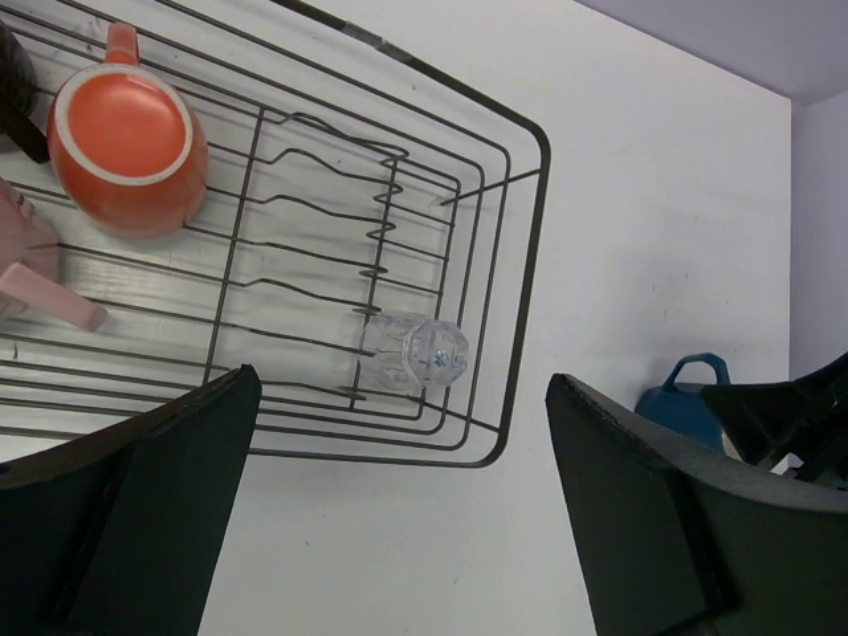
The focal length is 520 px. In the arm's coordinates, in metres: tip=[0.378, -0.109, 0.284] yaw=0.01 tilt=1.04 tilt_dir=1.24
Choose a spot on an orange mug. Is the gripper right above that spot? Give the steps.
Orange mug: pixel (125, 138)
Where the gripper would land: (241, 365)
Offset right in the image ≈ -0.078 m
Offset up in the image ≈ 0.110 m
Image right, in the arm's axes = (cos(yaw), sin(yaw)) = (cos(0.01), sin(0.01)) = (1.000, 0.010)
Image up, in the arm's axes = (-sin(yaw), cos(yaw)) = (-0.010, 1.000)
Move = offset right · image right + offset up · image up = -0.078 · (1.000, 0.010) + 0.110 · (-0.010, 1.000) = (-0.079, 0.109) m
Target = tip + move = (0.378, -0.109) + (-0.079, 0.109) = (0.299, 0.000) m
Length of the move = √((-0.079)² + 0.109²) = 0.135 m
Lined up (within 0.02 m)? 0.135 ≥ 0.02, so no
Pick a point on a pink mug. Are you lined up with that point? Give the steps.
Pink mug: pixel (28, 235)
Where the gripper would land: (241, 365)
Offset right in the image ≈ -0.118 m
Offset up in the image ≈ 0.066 m
Image right, in the arm's axes = (cos(yaw), sin(yaw)) = (cos(0.01), sin(0.01)) = (1.000, 0.010)
Image up, in the arm's axes = (-sin(yaw), cos(yaw)) = (-0.010, 1.000)
Move = offset right · image right + offset up · image up = -0.118 · (1.000, 0.010) + 0.066 · (-0.010, 1.000) = (-0.119, 0.065) m
Target = tip + move = (0.378, -0.109) + (-0.119, 0.065) = (0.259, -0.044) m
Length of the move = √((-0.119)² + 0.065²) = 0.136 m
Lined up (within 0.02 m)? 0.136 ≥ 0.02, so no
